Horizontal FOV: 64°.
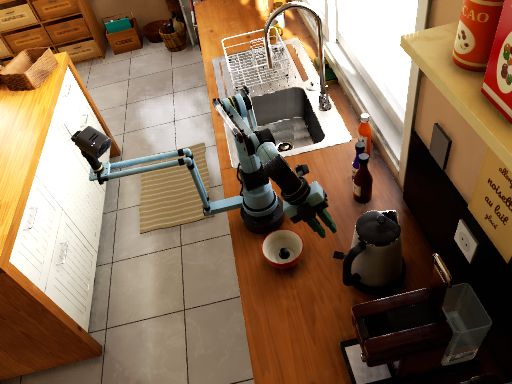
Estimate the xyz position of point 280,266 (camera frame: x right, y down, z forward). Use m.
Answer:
(0.076, 0.232, 1.285)

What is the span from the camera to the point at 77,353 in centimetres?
214.3

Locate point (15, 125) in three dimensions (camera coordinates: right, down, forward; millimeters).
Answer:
(-1291, -357, 2215)

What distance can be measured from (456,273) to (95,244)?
2.06 metres

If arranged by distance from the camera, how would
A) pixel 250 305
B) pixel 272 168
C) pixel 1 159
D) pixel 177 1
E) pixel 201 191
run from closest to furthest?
pixel 272 168 → pixel 250 305 → pixel 201 191 → pixel 1 159 → pixel 177 1

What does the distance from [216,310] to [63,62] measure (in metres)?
1.84

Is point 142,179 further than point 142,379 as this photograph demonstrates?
Yes

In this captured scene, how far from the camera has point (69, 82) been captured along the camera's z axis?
272.7 cm

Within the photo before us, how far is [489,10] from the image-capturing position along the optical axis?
1.926 ft

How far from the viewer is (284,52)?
2069 mm

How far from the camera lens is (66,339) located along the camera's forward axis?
6.645ft

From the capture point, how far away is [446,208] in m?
1.12

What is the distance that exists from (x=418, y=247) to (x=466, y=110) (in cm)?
78.2

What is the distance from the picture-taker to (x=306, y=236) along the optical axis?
140.5cm

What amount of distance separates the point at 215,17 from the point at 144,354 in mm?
2096

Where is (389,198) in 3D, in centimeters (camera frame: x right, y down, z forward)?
(47.1, 2.3, 145.5)

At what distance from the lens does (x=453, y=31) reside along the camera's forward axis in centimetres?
74.9

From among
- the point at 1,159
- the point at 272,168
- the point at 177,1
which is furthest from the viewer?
the point at 177,1

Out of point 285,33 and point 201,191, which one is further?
point 285,33

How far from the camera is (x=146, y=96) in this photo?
3.91 metres

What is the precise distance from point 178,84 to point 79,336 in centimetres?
260.1

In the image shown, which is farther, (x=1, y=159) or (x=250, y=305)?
(x=1, y=159)

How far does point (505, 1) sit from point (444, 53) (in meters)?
0.19
